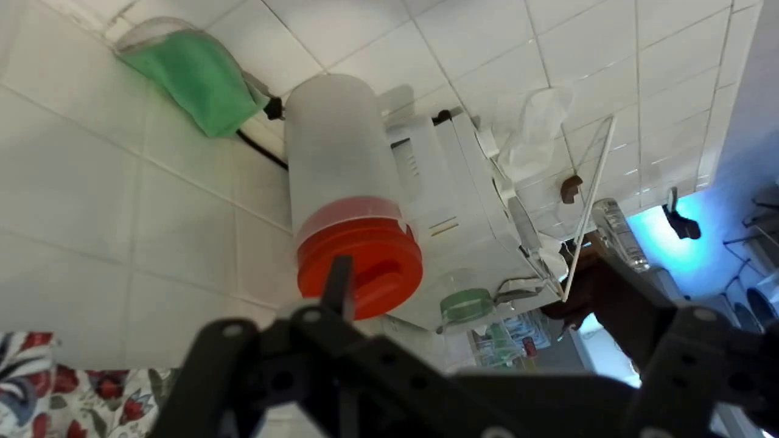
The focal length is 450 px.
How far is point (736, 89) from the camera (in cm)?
68.1
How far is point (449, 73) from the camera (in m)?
0.531
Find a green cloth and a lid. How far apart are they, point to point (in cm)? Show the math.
Green cloth: pixel (185, 61), depth ~ 42.2 cm
Lid: pixel (369, 239), depth ~ 38.4 cm
Difference in the image plane ~ 24.2 cm
Depth difference = 42.2 - 38.4 = 3.8 cm
Total distance = sqrt(difference in the image plane**2 + depth difference**2) = sqrt(24.2**2 + 3.8**2) = 24.5 cm
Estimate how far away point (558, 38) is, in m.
0.519
